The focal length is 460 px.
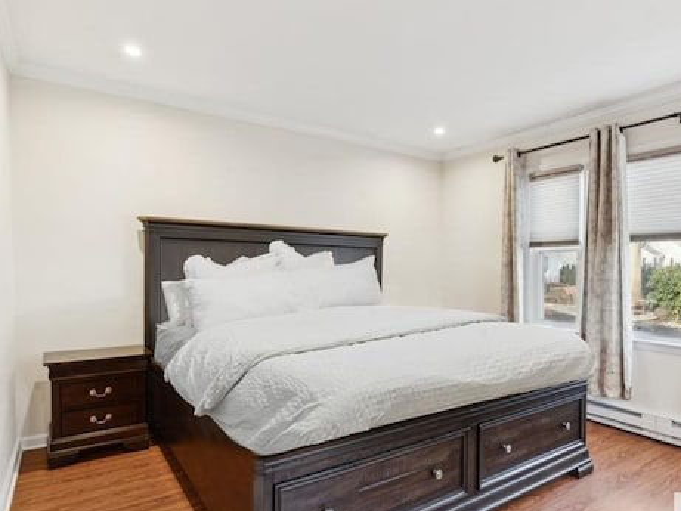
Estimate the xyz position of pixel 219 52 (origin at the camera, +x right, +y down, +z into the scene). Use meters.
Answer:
(-0.72, -1.23, 2.83)

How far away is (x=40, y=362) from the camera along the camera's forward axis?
3271 mm

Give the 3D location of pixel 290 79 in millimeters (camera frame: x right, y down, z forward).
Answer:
(-334, -1229, 3190)

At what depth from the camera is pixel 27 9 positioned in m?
2.44

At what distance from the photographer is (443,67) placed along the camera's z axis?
2883mm

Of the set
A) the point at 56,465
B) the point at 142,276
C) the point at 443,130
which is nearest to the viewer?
the point at 56,465

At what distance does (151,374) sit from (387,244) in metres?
2.52

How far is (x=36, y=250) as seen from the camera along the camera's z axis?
3.22 m

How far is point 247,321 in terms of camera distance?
273cm

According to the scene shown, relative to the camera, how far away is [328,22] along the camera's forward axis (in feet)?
7.90

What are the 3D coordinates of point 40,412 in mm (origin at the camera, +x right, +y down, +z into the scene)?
(-1968, 1040, 3313)

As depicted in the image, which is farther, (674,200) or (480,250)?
(480,250)

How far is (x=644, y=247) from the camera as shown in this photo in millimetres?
3270

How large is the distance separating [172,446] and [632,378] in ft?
10.6

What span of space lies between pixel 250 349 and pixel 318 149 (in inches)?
107

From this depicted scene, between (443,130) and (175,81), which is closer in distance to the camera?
(175,81)

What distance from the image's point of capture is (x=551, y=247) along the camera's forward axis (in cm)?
396

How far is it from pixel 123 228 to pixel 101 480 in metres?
1.64

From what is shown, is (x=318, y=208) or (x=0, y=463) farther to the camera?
(x=318, y=208)

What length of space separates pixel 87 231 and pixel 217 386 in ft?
6.53

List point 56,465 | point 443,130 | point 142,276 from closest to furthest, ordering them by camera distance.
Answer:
point 56,465
point 142,276
point 443,130

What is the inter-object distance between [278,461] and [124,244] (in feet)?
7.77

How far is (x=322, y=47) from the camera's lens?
8.85 ft
